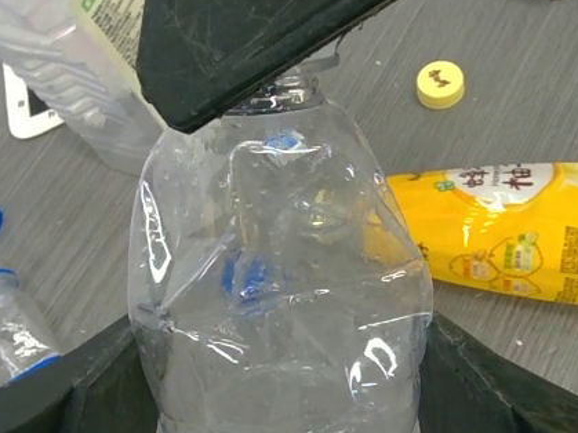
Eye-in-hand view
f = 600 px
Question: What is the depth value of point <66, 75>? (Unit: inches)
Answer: 12.6 in

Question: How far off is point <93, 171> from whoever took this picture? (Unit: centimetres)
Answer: 43.9 cm

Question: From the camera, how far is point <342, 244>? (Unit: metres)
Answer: 0.106 m

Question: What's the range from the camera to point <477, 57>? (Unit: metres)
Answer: 0.398 m

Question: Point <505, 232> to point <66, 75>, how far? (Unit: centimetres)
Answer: 23.9 cm

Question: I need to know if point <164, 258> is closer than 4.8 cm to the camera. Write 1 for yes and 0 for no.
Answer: 0

